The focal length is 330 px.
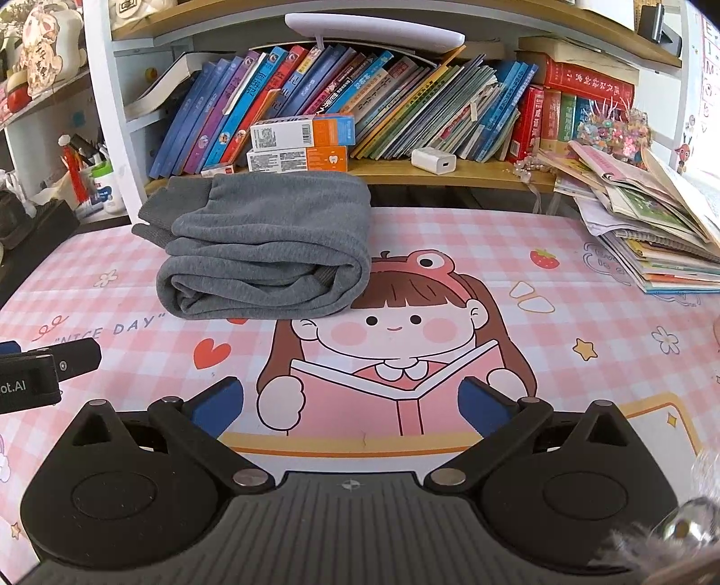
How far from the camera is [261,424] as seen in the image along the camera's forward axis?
0.214m

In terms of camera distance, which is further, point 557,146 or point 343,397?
point 557,146

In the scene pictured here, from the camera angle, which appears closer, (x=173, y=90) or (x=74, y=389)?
(x=74, y=389)

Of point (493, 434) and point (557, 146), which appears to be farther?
point (557, 146)

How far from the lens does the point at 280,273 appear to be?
27.9 cm

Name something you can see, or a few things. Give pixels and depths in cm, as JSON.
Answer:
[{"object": "mat", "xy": [451, 234], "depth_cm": 39.2}]

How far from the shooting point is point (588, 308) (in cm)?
28.1

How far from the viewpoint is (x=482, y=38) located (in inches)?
17.46

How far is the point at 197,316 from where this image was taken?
294 millimetres

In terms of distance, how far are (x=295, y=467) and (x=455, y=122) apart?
1.639 feet

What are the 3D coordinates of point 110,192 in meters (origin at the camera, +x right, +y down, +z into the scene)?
(-0.452, -0.205, 0.502)

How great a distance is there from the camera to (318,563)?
3.7 centimetres

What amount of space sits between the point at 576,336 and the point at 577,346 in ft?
0.039

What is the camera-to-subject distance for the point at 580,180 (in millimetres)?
374

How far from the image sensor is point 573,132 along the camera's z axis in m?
0.474

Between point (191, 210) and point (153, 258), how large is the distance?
0.451ft

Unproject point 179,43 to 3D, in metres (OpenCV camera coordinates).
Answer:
(-0.356, -0.544, 0.490)

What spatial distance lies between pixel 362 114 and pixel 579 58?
384 millimetres
